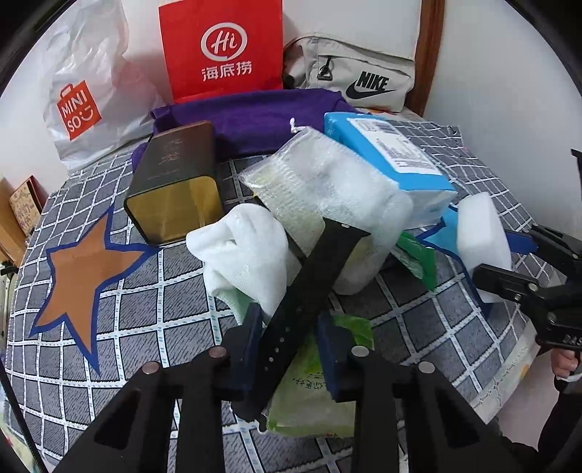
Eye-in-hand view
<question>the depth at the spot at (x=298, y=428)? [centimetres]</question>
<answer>About 8.9 cm from the camera.</answer>
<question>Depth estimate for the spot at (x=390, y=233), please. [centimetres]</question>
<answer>Roughly 14.1 cm.</answer>
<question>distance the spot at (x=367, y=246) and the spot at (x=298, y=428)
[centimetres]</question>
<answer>Best guess: 11.7 cm.</answer>
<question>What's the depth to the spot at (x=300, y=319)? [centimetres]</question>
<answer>10.9 cm, roughly.</answer>
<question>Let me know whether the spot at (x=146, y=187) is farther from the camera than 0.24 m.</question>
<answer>no</answer>
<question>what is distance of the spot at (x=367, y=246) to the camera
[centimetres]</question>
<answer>It's 14.0 cm away.</answer>
